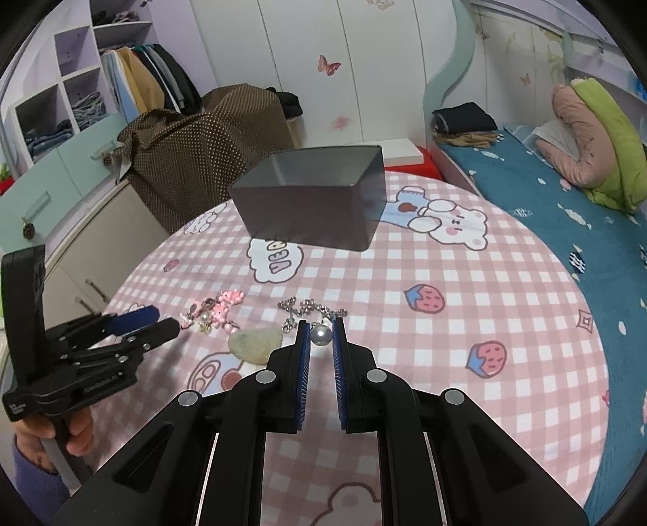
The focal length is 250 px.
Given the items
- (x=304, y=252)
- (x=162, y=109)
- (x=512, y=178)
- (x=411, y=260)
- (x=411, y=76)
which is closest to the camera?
(x=411, y=260)

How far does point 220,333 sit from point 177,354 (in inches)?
1.91

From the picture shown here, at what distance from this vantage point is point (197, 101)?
1.028 m

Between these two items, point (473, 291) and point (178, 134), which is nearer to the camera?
point (473, 291)

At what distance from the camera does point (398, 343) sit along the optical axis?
6.32 inches

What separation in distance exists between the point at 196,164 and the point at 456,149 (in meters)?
1.124

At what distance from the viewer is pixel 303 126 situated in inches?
50.70

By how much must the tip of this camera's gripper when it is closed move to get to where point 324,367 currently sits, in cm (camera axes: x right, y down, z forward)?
(0.3, 3.0, 3.2)

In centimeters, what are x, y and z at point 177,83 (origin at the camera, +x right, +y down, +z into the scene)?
(-72.9, -96.0, 86.9)

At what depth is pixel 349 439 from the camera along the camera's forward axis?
123 mm

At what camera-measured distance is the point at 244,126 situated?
0.710 meters

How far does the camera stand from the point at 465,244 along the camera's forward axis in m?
0.205

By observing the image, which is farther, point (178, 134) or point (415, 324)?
point (178, 134)

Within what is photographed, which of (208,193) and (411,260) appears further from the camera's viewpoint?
(208,193)

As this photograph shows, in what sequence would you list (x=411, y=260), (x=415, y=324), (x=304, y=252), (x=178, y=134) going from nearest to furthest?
(x=415, y=324) < (x=411, y=260) < (x=304, y=252) < (x=178, y=134)

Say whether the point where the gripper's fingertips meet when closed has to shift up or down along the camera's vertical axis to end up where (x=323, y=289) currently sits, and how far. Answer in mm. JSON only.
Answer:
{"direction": "up", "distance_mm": 20}

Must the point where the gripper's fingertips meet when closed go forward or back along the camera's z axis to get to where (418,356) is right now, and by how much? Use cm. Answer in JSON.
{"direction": "forward", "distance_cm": 2.0}

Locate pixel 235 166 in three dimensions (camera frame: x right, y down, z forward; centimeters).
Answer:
(-25.2, -31.7, 69.2)

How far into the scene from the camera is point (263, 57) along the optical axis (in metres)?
0.975

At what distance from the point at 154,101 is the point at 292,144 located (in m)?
0.713

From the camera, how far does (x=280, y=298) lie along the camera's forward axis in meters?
0.214

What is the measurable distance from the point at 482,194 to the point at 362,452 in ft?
3.069

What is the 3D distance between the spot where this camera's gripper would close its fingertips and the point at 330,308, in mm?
66

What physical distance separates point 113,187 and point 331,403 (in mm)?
1067

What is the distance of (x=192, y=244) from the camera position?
0.319 metres

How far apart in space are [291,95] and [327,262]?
47.56 inches

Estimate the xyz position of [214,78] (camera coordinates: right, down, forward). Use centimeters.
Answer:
(-58.7, -107.5, 101.3)
